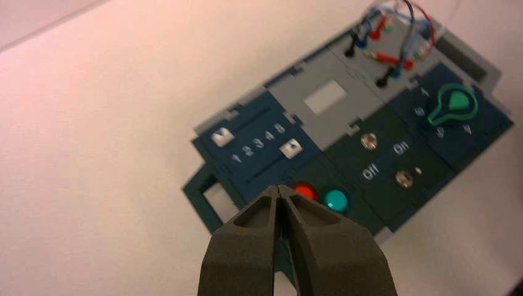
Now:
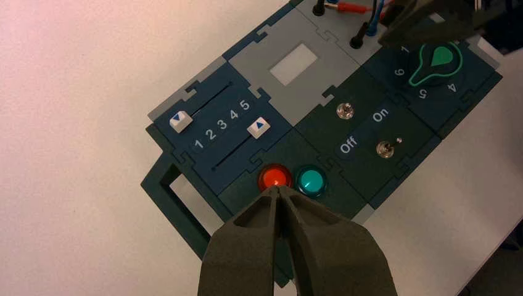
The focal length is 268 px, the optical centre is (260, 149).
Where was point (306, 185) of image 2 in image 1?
[330, 204]
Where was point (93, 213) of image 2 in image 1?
[127, 214]
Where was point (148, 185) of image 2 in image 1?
[189, 190]
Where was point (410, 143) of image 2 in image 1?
[428, 175]
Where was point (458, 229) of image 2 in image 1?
[472, 265]
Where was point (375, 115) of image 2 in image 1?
[396, 147]
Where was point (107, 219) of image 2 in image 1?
[139, 222]
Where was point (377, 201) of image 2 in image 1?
[395, 225]
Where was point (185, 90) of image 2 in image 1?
[228, 110]
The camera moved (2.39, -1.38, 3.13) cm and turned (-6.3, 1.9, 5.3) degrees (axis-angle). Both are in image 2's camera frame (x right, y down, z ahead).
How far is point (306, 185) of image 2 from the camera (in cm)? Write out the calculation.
Match in image 1: (330, 204)
Lens distortion: small
Without the rotation = (330, 204) rotated by (6.3, -1.9, -5.3) degrees = (323, 167)
Parallax in y = 167 - 185 = -18 px
Pixels from centre = 167 - 149 = 18 px
Depth = (focal length * move down - pixels from centre * move ahead) / parallax = (268 * (-1.38) - 18 * 3.13) / (-18) = (-369.84 - 56.34) / (-18) = -426.18 / (-18) = 23.7 cm
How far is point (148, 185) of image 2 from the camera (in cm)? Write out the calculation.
Match in image 1: (189, 190)
Lens distortion: small
Without the rotation = (189, 190) rotated by (6.3, -1.9, -5.3) degrees = (183, 167)
Parallax in x = 183 - 148 = 35 px
Pixels from centre = 183 - 260 = -77 px
Depth = (focal length * move right - pixels from centre * move ahead) / parallax = (268 * 2.39 - (-77) * 3.13) / 35 = (640.52 - (-241.01)) / 35 = 881.53 / 35 = 25.2 cm
